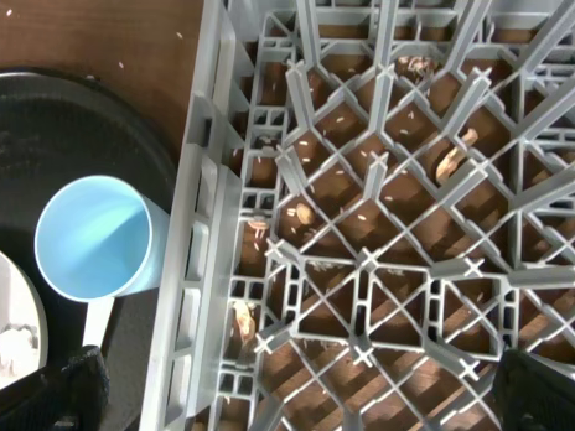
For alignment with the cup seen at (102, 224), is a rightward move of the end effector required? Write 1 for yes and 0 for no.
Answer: 0
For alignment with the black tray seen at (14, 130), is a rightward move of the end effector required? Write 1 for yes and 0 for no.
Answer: 0
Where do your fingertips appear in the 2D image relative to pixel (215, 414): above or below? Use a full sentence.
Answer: In the 2D image, the fingertips are above pixel (215, 414).
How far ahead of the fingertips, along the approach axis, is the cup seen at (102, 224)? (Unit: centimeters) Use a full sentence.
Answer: In the pointing direction, the distance still to close between the jaws and the cup seen at (102, 224) is 19.2 centimeters.
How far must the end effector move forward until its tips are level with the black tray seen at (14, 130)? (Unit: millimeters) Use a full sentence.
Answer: The black tray seen at (14, 130) lies ahead of the gripper tips, along the gripper axis, by 287 millimeters.
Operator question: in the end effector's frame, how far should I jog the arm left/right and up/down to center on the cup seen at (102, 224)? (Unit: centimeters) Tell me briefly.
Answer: It's 14.2 centimeters left and 5.2 centimeters down.
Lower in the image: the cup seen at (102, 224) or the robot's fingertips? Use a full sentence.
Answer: The robot's fingertips are lower in the image.
